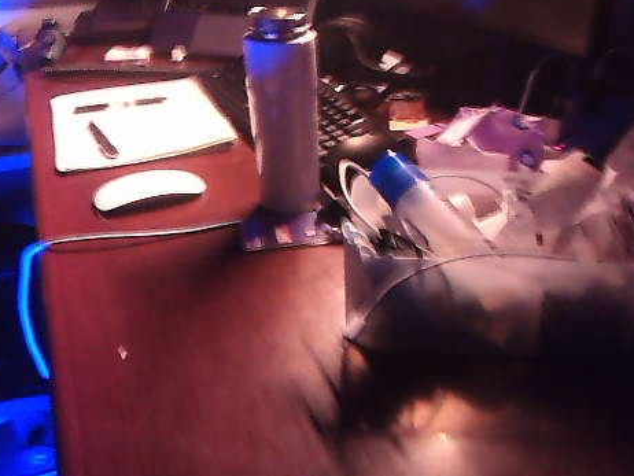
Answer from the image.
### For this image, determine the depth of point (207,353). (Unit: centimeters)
47.6 cm

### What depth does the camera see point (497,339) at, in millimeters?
449 mm

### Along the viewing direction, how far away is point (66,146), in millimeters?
840 mm

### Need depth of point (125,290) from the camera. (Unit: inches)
21.8 in

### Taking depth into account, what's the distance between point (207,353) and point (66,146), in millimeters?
483 mm

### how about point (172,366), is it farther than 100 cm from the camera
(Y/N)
N

